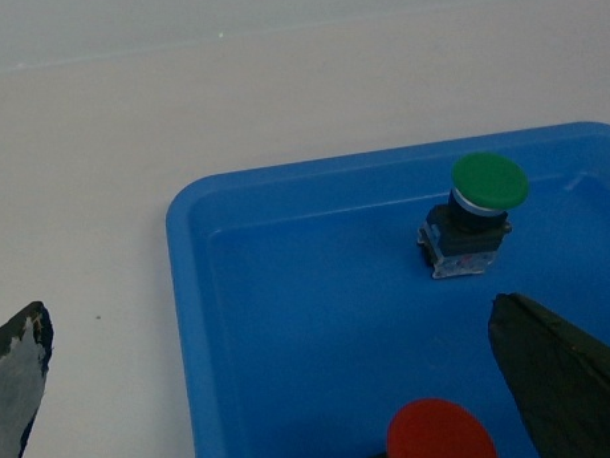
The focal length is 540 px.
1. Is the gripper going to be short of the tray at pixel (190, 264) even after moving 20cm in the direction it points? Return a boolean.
False
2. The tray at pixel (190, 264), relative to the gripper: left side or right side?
For the tray at pixel (190, 264), it's left.
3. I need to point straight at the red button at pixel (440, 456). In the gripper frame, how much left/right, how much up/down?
You'd move 0.066m to the right and 0.102m down.
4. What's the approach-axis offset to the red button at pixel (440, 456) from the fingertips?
The red button at pixel (440, 456): 0.040m.
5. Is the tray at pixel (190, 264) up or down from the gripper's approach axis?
It's down.
